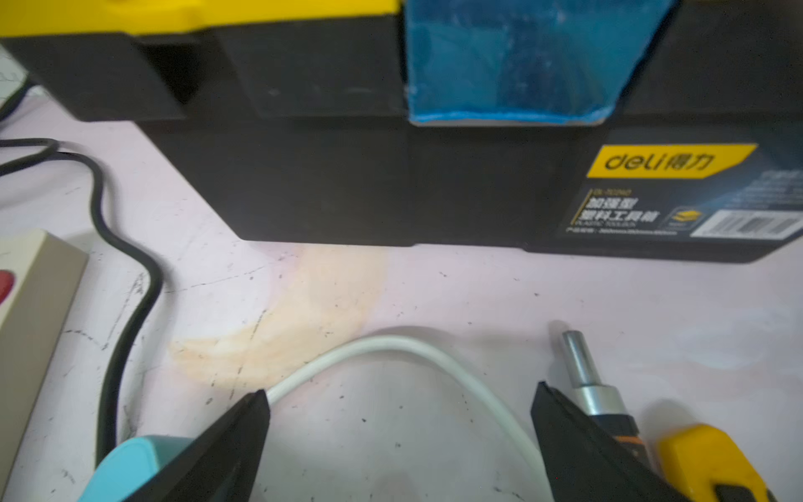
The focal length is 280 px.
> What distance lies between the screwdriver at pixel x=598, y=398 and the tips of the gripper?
~8.7 cm.
